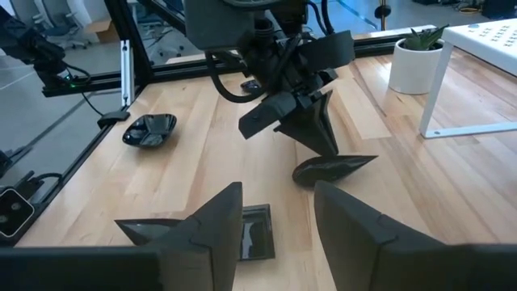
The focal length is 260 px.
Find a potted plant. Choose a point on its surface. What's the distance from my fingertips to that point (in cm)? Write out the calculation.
Where the fingertips would meet: at (282, 191), depth ≈ 10.9 cm
Potted plant: at (418, 48), depth ≈ 42.0 cm
Forward = object depth - fingertip depth = 42.0 - 10.9 = 31.1 cm
Right of the fingertips ≈ 25.2 cm
Down from the fingertips ≈ -17.9 cm
Distance = √(forward² + right² + down²) = √(31.1² + 25.2² + (-17.9)²) = 43.8 cm
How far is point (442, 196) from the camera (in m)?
0.28
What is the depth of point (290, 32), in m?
0.28
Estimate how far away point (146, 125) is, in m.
0.44
